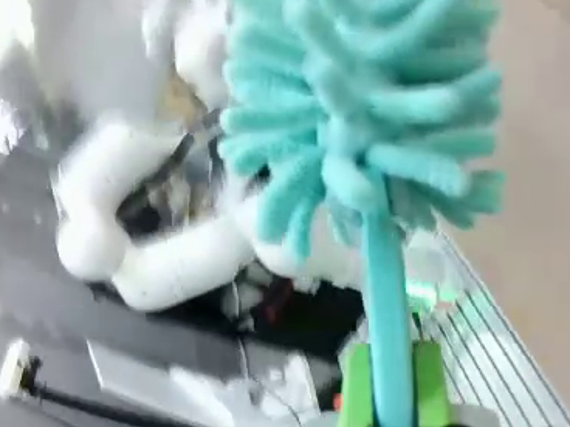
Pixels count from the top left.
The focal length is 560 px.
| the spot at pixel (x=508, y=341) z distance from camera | 81.3 cm |
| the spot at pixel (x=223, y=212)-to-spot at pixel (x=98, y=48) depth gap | 435.5 cm |
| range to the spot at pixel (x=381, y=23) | 12.4 cm |
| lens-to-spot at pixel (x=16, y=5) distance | 368.8 cm |
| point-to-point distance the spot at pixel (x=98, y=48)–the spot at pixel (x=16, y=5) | 164.3 cm |
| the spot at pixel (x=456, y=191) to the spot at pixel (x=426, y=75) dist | 2.8 cm |
